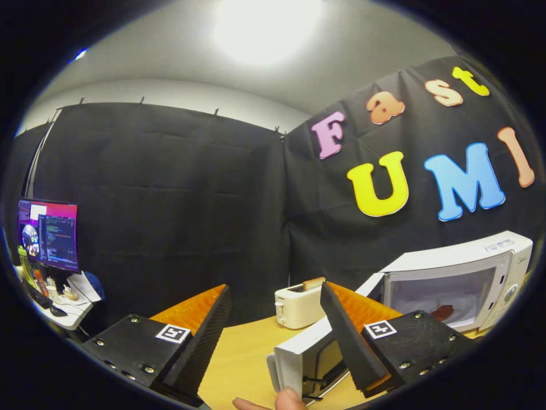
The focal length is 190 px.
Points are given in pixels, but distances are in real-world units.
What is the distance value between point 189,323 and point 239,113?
6.734ft

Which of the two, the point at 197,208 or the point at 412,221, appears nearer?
the point at 412,221

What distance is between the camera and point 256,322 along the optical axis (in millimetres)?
624

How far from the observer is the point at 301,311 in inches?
19.61

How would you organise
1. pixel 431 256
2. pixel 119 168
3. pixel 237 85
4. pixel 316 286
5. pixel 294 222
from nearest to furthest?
pixel 431 256 < pixel 316 286 < pixel 119 168 < pixel 294 222 < pixel 237 85

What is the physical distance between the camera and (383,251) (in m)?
0.682

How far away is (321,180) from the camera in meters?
1.048

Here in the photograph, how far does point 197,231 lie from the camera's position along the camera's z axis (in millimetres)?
864

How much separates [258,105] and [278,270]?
2.035m

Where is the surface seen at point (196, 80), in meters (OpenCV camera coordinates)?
(-0.912, -1.713, 1.596)

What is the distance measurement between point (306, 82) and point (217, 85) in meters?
1.081

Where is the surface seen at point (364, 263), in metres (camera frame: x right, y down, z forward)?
(0.420, 0.305, 0.739)

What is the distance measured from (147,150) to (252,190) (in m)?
0.690

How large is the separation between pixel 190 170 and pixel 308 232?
2.527 ft

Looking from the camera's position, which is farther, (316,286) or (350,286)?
(350,286)

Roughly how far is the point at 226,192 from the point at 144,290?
2.419 ft

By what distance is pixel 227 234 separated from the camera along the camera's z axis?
94.2cm

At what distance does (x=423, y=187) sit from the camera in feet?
1.872

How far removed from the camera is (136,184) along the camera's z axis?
2.449 ft

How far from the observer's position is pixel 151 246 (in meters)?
0.716

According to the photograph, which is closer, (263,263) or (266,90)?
(263,263)

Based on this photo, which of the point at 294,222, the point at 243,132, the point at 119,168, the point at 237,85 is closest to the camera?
the point at 119,168

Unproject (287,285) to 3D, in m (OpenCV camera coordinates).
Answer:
(0.084, 0.532, 0.990)
